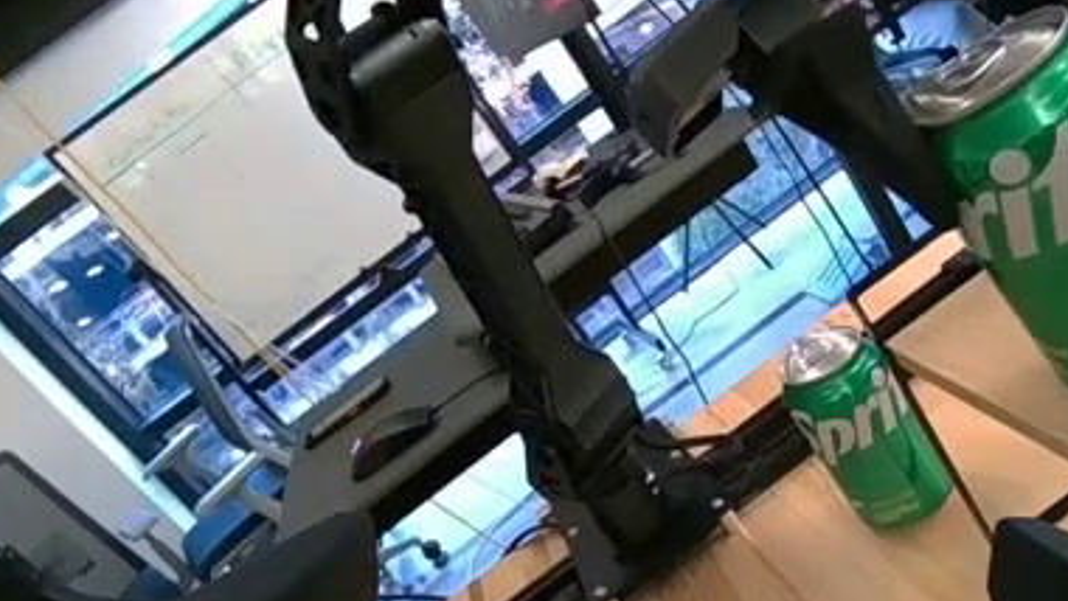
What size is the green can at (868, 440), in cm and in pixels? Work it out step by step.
True size ≈ 13.0 cm
Opposite edges: (808, 336), (915, 521)
Size in pixels = √((915 − 808)² + (521 − 336)²) = 214 px
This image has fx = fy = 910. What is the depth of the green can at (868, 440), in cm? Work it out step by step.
Depth = focal length × true size ÷ size in pixels = 910 × 13.0 ÷ 214 = 55.3 cm
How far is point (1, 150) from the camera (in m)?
3.113
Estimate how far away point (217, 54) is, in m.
3.048
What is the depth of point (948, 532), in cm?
53.8
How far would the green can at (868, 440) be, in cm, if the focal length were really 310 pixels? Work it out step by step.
Depth = focal length × true size ÷ size in pixels = 310 × 13.0 ÷ 214 = 18.8 cm
